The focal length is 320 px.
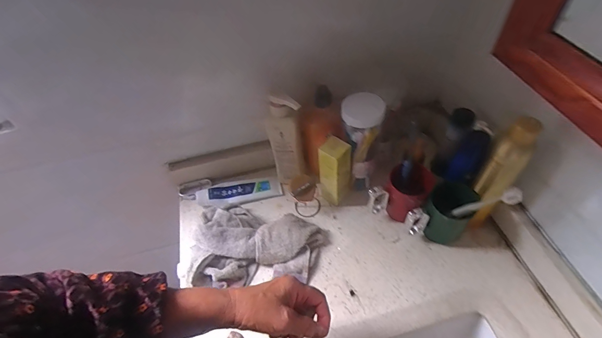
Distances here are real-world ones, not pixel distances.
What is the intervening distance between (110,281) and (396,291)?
0.413 meters

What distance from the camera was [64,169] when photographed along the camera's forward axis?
642 mm

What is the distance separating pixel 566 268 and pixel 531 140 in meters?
0.217

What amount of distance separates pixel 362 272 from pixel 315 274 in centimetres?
8.1

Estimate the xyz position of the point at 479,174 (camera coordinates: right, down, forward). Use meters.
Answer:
(0.288, 0.009, 0.519)

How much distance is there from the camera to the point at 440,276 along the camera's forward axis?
0.540m

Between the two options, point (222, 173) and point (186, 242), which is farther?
point (222, 173)

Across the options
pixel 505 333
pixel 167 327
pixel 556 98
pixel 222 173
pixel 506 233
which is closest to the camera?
pixel 556 98

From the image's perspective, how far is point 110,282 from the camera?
1.104 ft

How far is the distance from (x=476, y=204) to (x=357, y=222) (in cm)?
20.5

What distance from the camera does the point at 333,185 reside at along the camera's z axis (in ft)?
1.941

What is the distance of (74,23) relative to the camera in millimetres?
768

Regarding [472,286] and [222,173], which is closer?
[472,286]

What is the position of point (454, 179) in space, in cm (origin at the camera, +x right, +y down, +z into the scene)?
(26.3, 1.8, 55.4)

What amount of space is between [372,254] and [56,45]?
0.891 m

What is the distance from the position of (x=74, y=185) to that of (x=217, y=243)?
1.203ft

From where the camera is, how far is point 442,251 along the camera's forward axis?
1.853 feet

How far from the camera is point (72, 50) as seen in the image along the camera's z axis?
821 mm

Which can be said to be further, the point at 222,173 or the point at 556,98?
the point at 222,173

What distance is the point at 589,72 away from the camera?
263 mm

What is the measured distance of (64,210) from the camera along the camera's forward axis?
0.719 metres

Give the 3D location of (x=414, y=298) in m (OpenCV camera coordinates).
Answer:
(0.183, 0.210, 0.522)

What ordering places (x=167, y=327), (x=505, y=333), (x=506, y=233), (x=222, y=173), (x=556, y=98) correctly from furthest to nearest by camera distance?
(x=222, y=173), (x=506, y=233), (x=505, y=333), (x=167, y=327), (x=556, y=98)
